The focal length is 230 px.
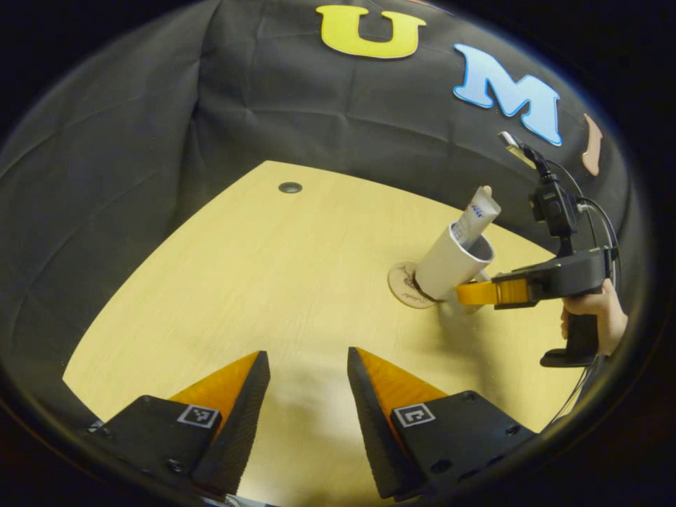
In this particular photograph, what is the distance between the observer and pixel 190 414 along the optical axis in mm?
55

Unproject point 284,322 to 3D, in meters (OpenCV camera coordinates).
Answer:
(-0.071, 0.106, 0.287)

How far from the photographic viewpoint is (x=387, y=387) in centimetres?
10.0

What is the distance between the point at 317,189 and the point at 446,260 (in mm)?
385

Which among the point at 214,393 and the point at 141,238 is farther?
the point at 141,238

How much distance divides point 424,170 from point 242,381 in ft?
2.38

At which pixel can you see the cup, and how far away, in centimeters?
(447, 267), 29.9 centimeters

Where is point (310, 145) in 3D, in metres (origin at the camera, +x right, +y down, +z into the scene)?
(-0.077, -0.408, 0.667)

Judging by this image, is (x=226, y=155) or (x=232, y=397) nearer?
(x=232, y=397)

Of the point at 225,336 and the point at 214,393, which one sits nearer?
the point at 214,393

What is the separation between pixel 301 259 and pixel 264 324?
145 mm

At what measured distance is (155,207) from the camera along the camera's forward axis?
0.67m

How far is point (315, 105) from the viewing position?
56.9 cm

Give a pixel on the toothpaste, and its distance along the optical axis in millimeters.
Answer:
(478, 214), 254 millimeters

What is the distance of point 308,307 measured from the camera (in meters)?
0.31

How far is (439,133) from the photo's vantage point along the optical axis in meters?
0.53

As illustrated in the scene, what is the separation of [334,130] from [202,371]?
75.2cm

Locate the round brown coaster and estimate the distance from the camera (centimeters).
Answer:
[405,287], 36.7 centimeters

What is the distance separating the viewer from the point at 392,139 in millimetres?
590

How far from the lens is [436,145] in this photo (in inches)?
22.08

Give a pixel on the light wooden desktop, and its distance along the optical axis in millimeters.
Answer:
[274,282], 332 millimeters
